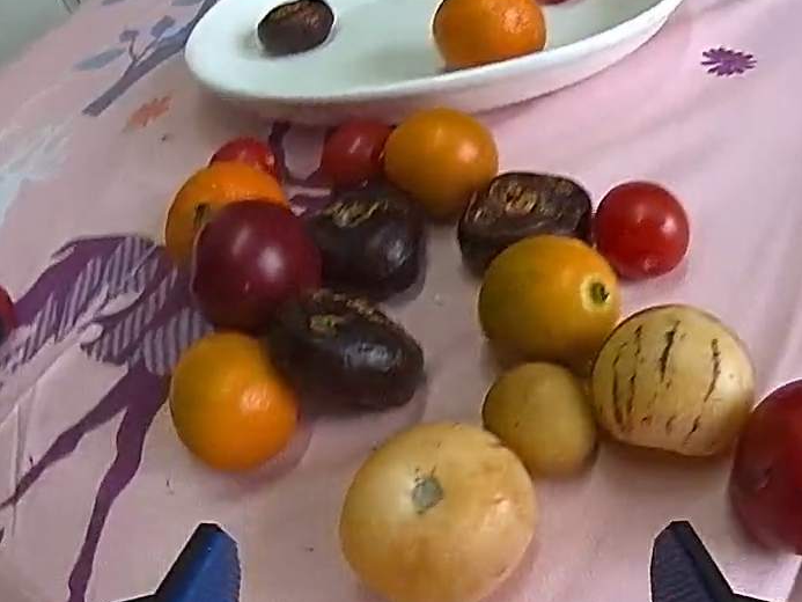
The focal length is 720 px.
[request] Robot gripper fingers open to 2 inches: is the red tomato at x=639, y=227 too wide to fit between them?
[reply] No.
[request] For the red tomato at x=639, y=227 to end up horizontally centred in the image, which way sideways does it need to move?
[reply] left
